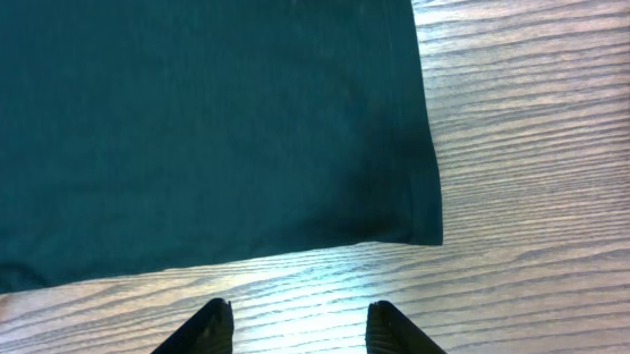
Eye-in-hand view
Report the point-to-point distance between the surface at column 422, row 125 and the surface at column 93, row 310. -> 29.7 centimetres
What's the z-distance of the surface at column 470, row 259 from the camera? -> 25.4 centimetres
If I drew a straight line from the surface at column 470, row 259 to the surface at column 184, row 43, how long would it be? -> 24.5 centimetres
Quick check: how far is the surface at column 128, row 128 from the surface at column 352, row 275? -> 19.5 centimetres
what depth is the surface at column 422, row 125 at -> 24.2 centimetres
